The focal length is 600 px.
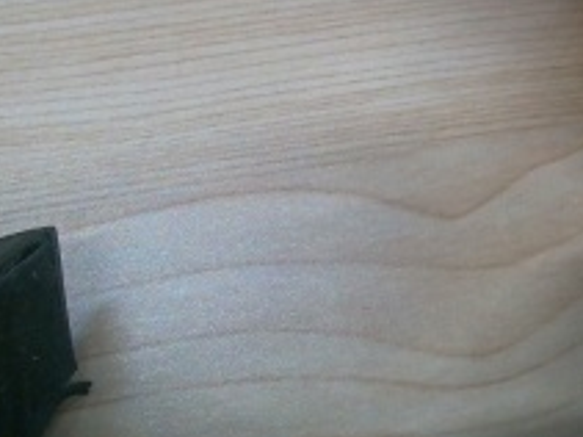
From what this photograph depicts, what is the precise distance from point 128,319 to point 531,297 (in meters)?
0.07

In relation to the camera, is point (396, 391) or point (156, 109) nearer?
point (396, 391)

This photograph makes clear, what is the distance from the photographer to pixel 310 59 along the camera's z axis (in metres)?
0.12

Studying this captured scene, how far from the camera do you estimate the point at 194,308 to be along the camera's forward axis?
99 mm

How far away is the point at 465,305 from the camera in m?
0.10

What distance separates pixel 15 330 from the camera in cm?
7.1

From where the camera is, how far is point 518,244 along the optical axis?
0.341 feet

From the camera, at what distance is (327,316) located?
3.87 inches

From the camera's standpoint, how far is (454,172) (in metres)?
0.11

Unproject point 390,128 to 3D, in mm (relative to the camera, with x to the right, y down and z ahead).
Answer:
(19, -17, 115)

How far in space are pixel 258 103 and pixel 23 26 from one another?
54 mm

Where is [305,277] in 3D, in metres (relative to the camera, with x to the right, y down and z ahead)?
(0.002, 0.010, 0.101)

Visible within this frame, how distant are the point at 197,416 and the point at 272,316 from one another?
1.9cm

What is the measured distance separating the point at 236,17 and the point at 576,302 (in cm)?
8.7

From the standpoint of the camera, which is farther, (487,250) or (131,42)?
(131,42)

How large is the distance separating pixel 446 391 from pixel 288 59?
71 millimetres

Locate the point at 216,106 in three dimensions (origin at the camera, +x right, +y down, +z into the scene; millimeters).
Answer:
(-14, -22, 117)

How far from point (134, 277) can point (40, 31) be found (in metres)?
0.06

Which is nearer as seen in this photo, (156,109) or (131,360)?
(131,360)

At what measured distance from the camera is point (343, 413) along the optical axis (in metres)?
0.09

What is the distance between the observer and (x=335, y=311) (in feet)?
0.32
